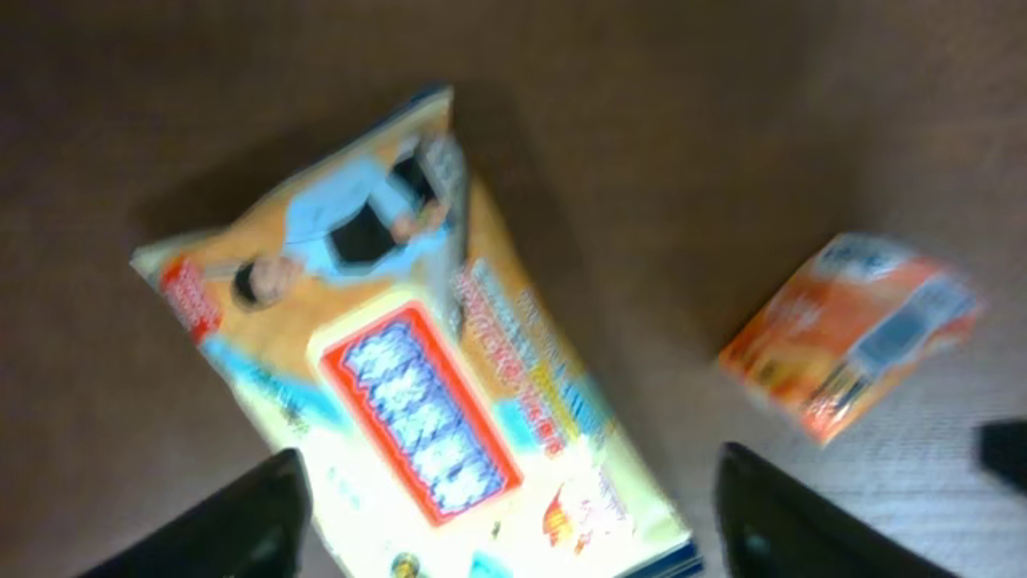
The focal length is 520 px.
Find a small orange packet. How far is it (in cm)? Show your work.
Position in the image: (872, 307)
Endpoints: (780, 406), (927, 259)
Size in pixels = sqrt((927 - 780)^2 + (406 - 259)^2) = 208 px
Real size ≈ 7.2 cm
Depth = focal length * real size / size in pixels = 520 * 7.2 / 208 = 18.0 cm
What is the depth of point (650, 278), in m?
0.223
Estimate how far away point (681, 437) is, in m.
0.230
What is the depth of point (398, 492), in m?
0.206
